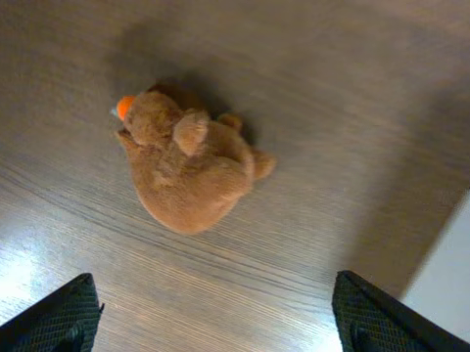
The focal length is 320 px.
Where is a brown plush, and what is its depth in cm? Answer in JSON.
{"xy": [197, 166], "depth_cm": 21.4}
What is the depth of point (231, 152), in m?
0.226
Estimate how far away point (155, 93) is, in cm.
23.4
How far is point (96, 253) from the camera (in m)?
0.321
